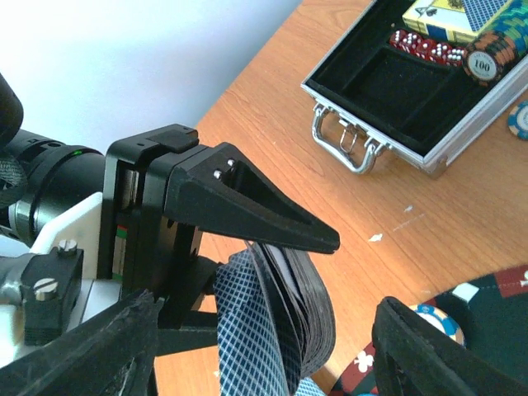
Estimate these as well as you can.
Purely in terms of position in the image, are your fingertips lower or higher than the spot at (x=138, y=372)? higher
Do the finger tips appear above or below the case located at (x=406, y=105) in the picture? below
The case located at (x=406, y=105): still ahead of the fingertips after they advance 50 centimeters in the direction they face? nope
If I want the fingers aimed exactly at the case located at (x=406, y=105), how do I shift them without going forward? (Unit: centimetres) right: 13.8 centimeters, up: 0.5 centimeters
